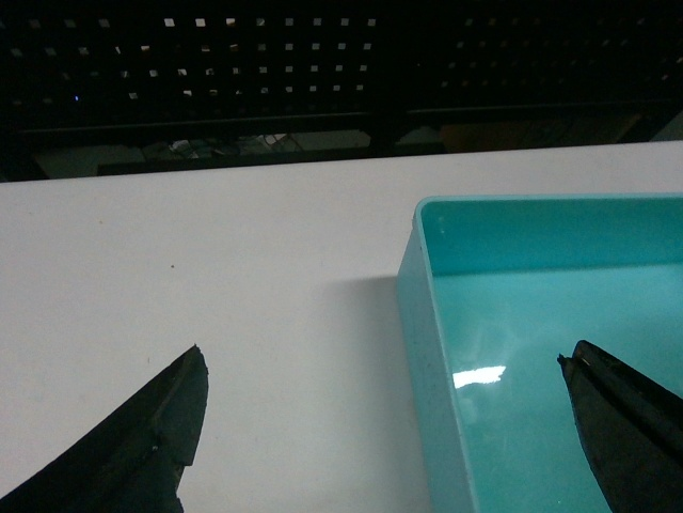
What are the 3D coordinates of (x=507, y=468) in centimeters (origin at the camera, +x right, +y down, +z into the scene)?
(10.1, 13.1, 27.8)

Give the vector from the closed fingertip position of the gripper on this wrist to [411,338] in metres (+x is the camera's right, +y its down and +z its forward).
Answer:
(0.031, 0.025, 0.186)

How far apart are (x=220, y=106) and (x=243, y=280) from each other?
394mm

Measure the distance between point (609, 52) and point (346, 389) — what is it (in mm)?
709

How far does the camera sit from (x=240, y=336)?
305mm

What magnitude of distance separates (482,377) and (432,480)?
84mm

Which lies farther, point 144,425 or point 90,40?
point 90,40

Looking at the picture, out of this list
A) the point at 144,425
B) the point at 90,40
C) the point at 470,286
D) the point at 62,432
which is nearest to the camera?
the point at 144,425

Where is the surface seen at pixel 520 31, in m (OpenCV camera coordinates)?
(0.242, -0.339, 0.619)

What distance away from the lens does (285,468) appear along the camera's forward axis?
26.9 centimetres

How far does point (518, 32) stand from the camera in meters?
0.62

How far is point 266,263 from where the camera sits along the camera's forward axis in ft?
1.09

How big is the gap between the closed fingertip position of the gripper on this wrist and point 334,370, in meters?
0.21

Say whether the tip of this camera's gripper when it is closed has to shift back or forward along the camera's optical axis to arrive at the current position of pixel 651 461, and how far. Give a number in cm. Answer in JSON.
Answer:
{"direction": "back", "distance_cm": 2.5}

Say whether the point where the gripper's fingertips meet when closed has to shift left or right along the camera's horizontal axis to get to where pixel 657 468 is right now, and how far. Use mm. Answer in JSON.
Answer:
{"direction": "right", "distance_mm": 44}

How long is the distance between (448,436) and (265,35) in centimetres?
53.4

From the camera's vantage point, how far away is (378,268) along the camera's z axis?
34.1 centimetres

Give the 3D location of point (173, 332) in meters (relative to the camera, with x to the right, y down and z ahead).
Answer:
(-0.124, 0.046, 0.299)

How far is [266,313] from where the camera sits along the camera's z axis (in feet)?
1.03

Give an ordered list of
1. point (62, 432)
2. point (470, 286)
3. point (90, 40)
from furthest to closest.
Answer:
point (90, 40), point (470, 286), point (62, 432)

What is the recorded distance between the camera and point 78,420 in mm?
268

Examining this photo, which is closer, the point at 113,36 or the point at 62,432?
the point at 62,432

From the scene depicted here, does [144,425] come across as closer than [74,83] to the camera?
Yes

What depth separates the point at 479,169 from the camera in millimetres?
450

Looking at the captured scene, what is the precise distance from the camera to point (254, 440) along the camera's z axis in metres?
0.28

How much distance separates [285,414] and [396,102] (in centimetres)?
54.7

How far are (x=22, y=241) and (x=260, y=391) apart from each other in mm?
213
